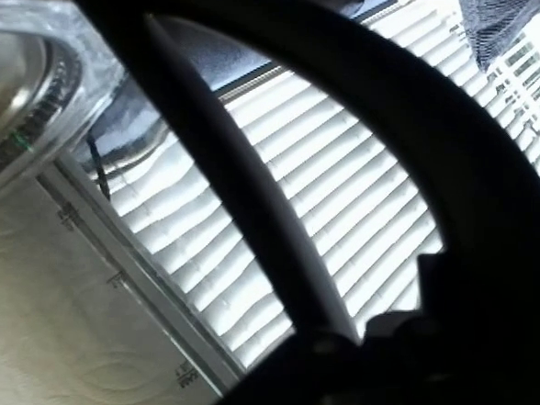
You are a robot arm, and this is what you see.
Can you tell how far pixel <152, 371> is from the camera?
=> It's 0.288 m away.
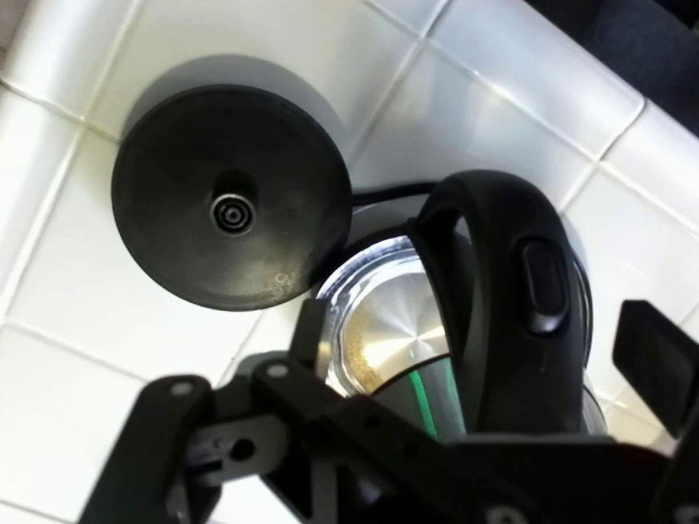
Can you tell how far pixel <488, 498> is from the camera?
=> It's 0.072 m away.
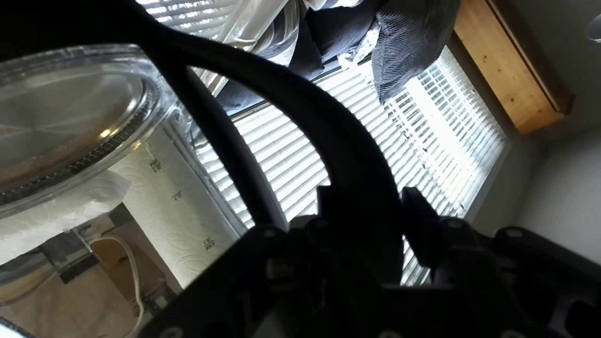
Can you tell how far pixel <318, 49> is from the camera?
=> It's 1.269 m away.
